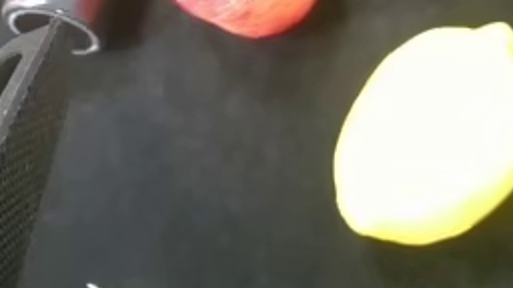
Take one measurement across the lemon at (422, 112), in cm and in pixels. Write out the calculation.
Real span: about 6.5 cm
Opposite edges: (393, 50), (475, 224)
Span in the image = sqrt((475 - 393)^2 + (224 - 50)^2) = 192 px
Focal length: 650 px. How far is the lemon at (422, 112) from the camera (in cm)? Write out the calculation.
Depth = focal length * real span / span in the image = 650 * 6.5 / 192 = 22.0 cm
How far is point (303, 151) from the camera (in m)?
0.280
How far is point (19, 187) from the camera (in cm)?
9.8
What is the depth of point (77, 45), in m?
0.311
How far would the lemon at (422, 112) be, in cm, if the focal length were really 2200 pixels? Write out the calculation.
Depth = focal length * real span / span in the image = 2200 * 6.5 / 192 = 74.5 cm
